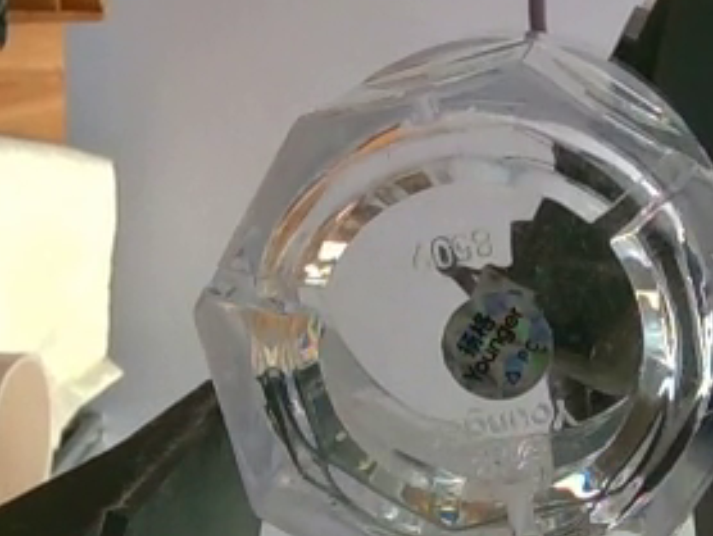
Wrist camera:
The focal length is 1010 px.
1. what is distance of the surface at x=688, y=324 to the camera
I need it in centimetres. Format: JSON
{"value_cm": 10.6}
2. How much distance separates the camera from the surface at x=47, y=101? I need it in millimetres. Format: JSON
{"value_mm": 730}
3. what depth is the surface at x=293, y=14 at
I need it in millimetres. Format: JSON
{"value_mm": 802}
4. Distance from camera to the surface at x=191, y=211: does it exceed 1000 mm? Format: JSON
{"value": false}
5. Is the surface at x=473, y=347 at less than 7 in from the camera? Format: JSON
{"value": true}
